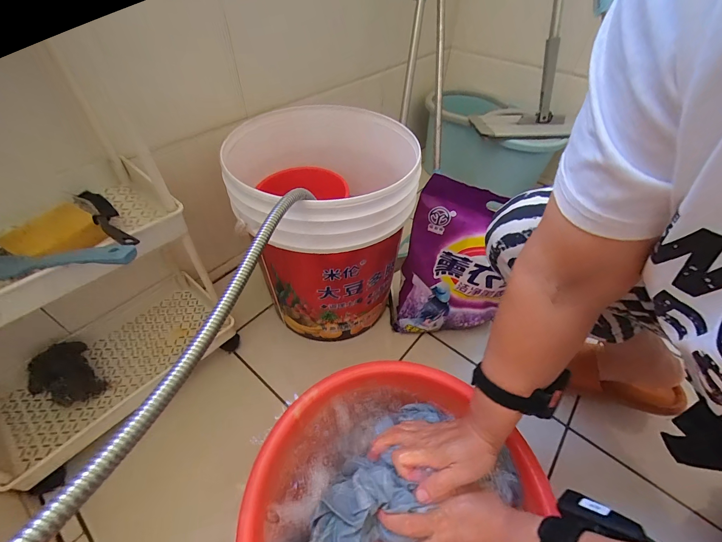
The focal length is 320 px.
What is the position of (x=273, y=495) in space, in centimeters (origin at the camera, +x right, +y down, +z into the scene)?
(-11.4, 29.2, 41.8)

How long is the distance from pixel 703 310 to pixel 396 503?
344 mm

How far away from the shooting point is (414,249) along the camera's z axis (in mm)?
608

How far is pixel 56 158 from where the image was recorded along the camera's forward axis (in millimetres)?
515

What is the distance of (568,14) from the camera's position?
77.9 centimetres

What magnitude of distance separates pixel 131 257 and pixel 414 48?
30.04 inches

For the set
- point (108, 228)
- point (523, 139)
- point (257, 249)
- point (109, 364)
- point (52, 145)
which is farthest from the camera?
point (523, 139)

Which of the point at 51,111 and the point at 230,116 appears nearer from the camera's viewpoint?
the point at 51,111

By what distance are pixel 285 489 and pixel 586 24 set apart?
3.975ft

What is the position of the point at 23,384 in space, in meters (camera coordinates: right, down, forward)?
(-0.571, 0.192, 0.543)

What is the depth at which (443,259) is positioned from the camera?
0.620 meters

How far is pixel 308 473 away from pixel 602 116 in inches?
19.76

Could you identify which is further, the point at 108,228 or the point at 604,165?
the point at 108,228

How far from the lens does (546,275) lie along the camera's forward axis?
298mm

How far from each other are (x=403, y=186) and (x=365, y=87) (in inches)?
22.30

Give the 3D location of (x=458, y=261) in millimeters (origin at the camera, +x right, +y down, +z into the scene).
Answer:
(182, -18, 597)

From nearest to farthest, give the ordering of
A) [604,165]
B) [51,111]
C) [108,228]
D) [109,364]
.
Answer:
[604,165]
[108,228]
[51,111]
[109,364]

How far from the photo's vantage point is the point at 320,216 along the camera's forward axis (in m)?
0.407

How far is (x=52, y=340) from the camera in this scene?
56.1 cm

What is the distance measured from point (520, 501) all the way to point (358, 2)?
0.853 metres

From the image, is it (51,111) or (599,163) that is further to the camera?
(51,111)

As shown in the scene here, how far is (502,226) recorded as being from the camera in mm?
414

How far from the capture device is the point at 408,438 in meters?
0.424
